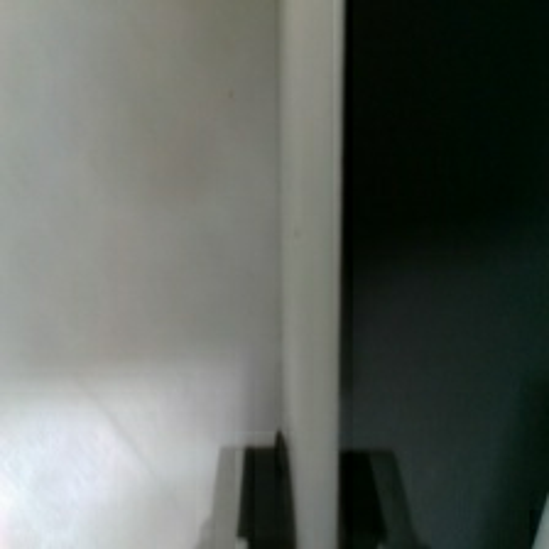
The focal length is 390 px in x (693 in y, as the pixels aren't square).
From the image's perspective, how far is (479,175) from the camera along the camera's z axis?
98 millimetres

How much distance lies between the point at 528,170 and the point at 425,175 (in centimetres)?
2.7

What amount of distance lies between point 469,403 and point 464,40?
0.177 feet

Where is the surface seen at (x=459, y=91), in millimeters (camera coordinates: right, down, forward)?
(44, -24, 94)

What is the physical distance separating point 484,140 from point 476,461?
1.99 inches

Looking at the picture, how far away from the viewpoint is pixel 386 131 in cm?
9.4

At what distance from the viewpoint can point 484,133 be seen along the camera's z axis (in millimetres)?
96

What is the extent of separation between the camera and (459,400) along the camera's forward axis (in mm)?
106

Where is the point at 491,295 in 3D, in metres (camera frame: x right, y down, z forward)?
(0.056, 0.004, 0.103)

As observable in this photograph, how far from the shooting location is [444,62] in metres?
0.093

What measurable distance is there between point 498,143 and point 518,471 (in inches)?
2.15

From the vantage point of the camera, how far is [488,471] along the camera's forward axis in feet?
0.363

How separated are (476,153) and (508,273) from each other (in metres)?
0.021

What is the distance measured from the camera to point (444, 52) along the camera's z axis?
0.092m

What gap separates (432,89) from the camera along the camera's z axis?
0.307ft

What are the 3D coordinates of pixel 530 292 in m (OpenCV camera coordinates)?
(0.067, 0.003, 0.104)

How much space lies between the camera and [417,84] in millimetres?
93
